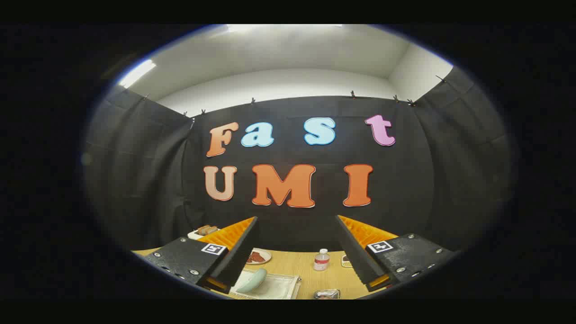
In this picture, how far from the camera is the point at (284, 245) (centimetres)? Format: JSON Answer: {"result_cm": 72.0}
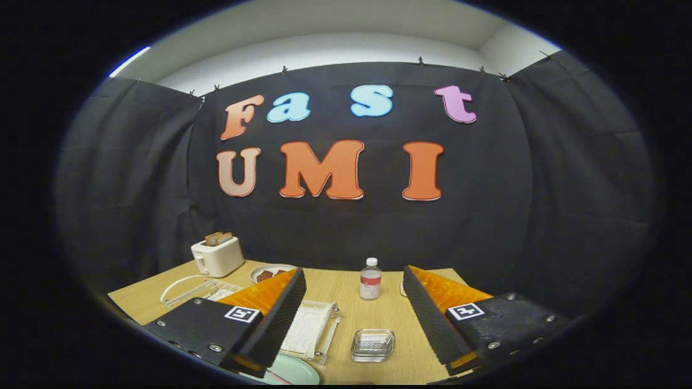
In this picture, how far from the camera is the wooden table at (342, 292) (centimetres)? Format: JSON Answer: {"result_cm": 60.3}
